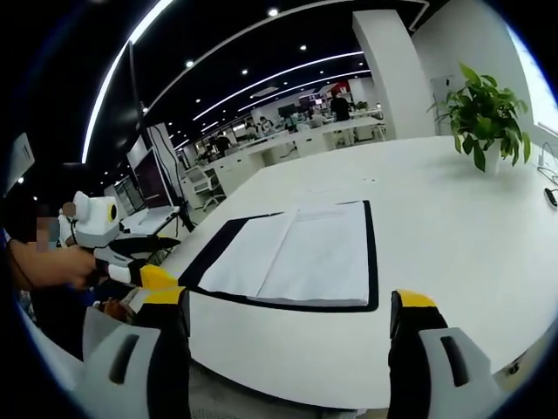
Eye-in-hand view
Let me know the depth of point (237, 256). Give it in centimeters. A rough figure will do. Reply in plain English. It's roughly 44cm from the lens.
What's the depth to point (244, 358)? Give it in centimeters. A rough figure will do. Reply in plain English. I'd say 20cm.
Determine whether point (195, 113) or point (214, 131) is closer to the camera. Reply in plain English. Going with point (195, 113).
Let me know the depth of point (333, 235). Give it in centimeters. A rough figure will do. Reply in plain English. It's 37cm away.
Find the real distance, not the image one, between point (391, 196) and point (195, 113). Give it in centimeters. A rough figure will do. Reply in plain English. roughly 625cm
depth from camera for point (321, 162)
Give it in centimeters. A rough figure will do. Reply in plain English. Looks like 93cm.
